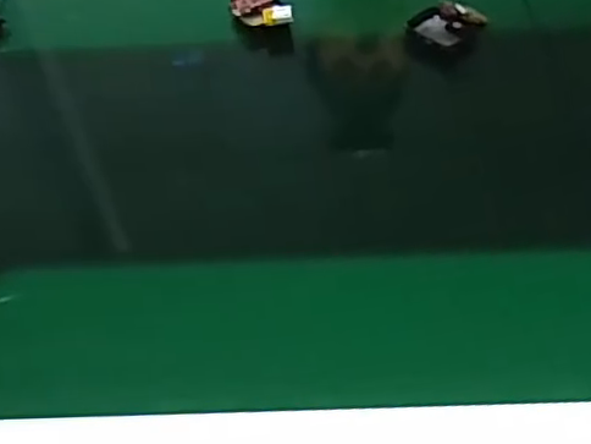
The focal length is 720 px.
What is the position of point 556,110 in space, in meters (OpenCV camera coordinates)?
(0.329, -0.139, 0.913)

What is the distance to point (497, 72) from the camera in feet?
2.977

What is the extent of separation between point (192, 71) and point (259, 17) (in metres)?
0.138

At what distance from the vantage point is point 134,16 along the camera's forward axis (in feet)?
2.093

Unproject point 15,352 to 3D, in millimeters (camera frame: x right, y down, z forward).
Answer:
(-163, 77, 417)

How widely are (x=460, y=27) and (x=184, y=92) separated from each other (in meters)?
0.259

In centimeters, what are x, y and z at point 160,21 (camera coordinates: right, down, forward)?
(-11.7, -17.3, 64.1)

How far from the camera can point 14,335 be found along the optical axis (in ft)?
1.370

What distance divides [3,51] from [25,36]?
69 millimetres

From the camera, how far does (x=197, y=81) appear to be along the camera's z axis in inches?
26.14

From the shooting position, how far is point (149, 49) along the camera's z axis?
650 millimetres

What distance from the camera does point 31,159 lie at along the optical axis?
56.9 centimetres

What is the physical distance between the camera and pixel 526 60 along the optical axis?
2.941ft

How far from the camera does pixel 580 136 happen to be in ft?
3.018

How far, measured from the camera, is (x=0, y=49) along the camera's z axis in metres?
0.559
